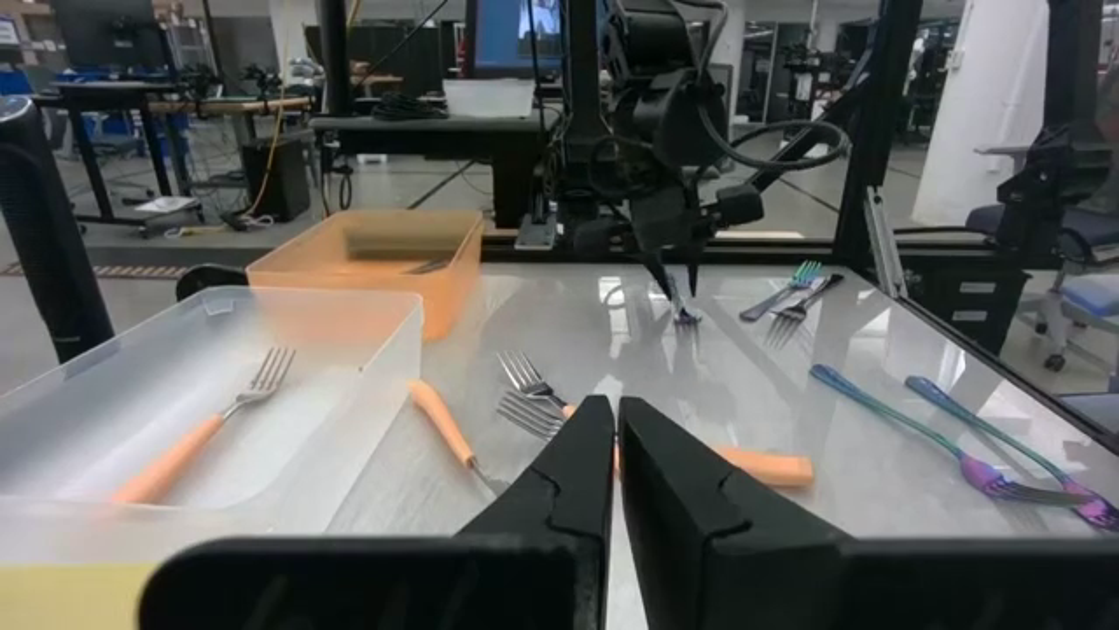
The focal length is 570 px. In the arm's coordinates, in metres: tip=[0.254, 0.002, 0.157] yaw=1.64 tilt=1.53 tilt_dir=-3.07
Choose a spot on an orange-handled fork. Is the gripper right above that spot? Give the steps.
Orange-handled fork: pixel (152, 482)
Going straight down, the gripper lands: below the picture
Error right in the picture ~ -0.246 m
Error up in the picture ~ 0.169 m
Picture right, in the arm's axes = (cos(yaw), sin(yaw)) = (cos(1.64), sin(1.64)) = (-0.069, 0.998)
Picture up, in the arm's axes = (-sin(yaw), cos(yaw)) = (-0.998, -0.069)
Move = error right * picture right + error up * picture up = -0.246 * (-0.069, 0.998) + 0.169 * (-0.998, -0.069) = (-0.152, -0.257) m
Target = tip + move = (0.254, 0.002) + (-0.152, -0.257) = (0.102, -0.255) m
Length of the move = sqrt((-0.152)**2 + (-0.257)**2) = 0.299 m
Lined up (within 0.02 m)? 0.299 >= 0.02, so no
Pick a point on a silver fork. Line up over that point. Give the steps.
Silver fork: pixel (527, 378)
Going straight down, the gripper lands: below the picture
Error right in the picture ~ -0.041 m
Error up in the picture ~ 0.334 m
Picture right, in the arm's axes = (cos(yaw), sin(yaw)) = (cos(1.64), sin(1.64)) = (-0.069, 0.998)
Picture up, in the arm's axes = (-sin(yaw), cos(yaw)) = (-0.998, -0.069)
Move = error right * picture right + error up * picture up = -0.041 * (-0.069, 0.998) + 0.334 * (-0.998, -0.069) = (-0.331, -0.064) m
Target = tip + move = (0.254, 0.002) + (-0.331, -0.064) = (-0.077, -0.062) m
Length of the move = sqrt((-0.331)**2 + (-0.064)**2) = 0.337 m
Lined up to begin with (within 0.02 m)? 0.337 >= 0.02, so no
